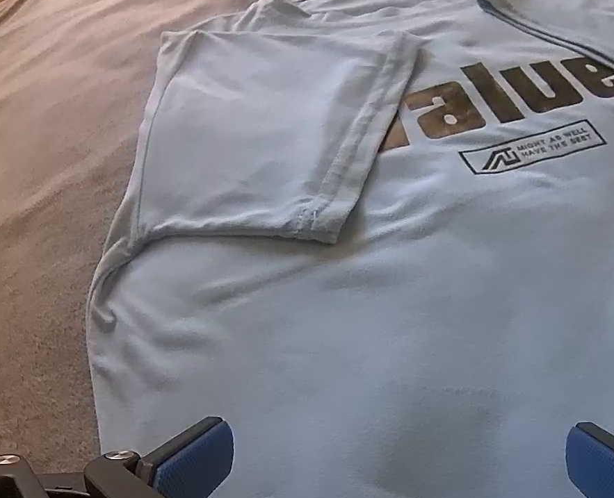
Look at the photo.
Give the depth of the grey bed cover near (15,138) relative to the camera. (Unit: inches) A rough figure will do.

about 15in

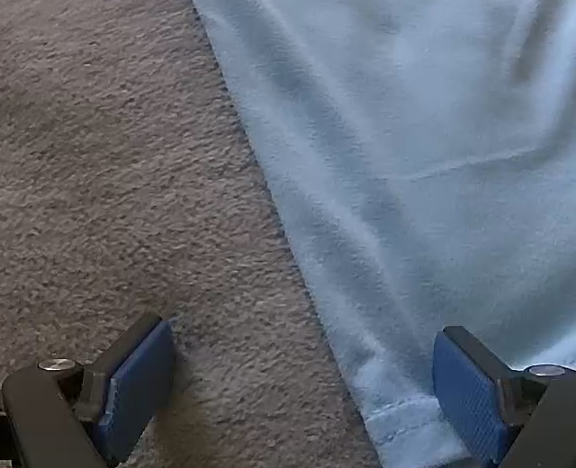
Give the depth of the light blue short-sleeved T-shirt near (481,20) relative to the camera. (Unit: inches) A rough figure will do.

about 9in

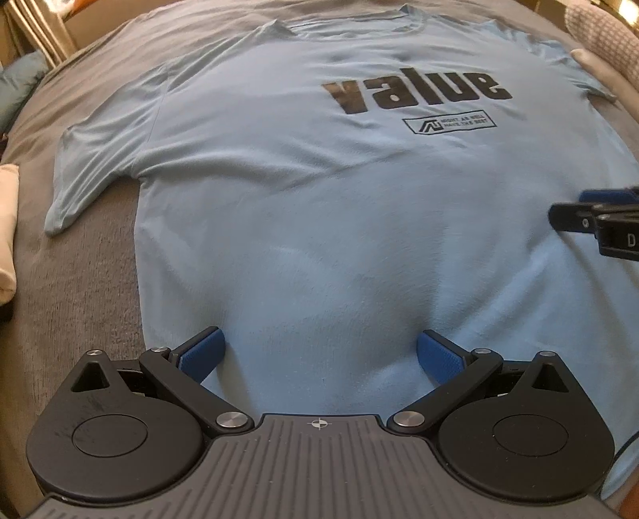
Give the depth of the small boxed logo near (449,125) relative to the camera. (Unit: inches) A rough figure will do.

about 8in

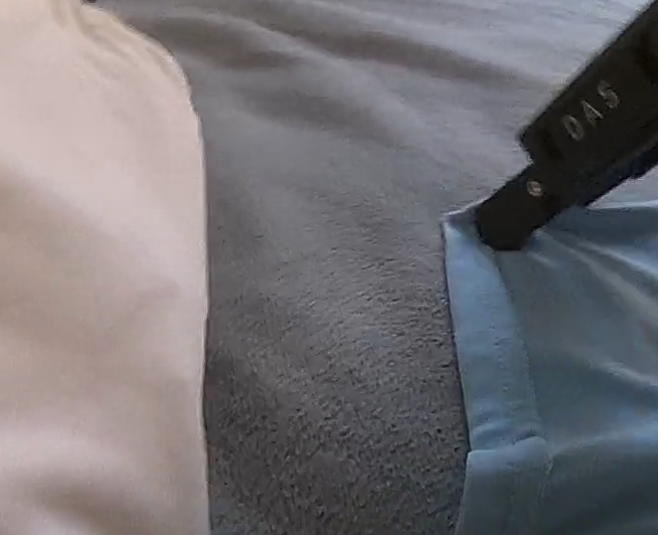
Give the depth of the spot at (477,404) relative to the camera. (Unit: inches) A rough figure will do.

about 7in

